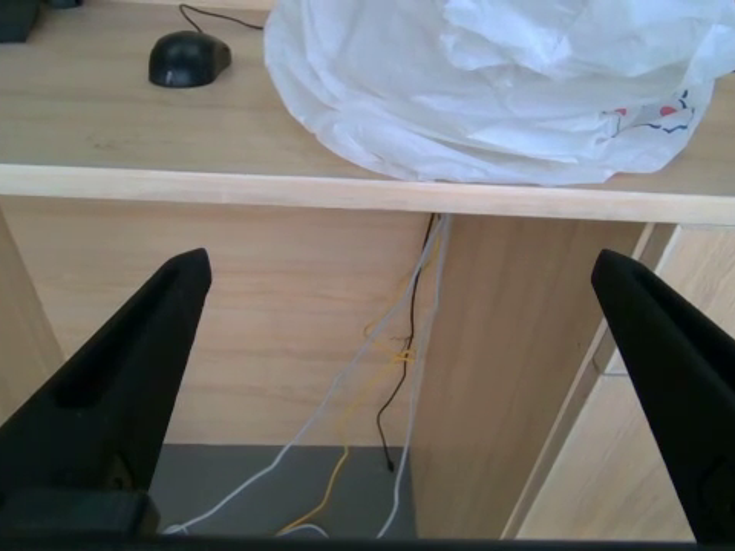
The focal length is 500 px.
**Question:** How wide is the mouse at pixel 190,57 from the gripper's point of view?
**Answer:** 0.065m

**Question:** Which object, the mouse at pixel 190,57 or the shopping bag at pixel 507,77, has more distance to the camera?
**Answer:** the mouse

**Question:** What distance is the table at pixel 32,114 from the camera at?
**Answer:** 0.321m

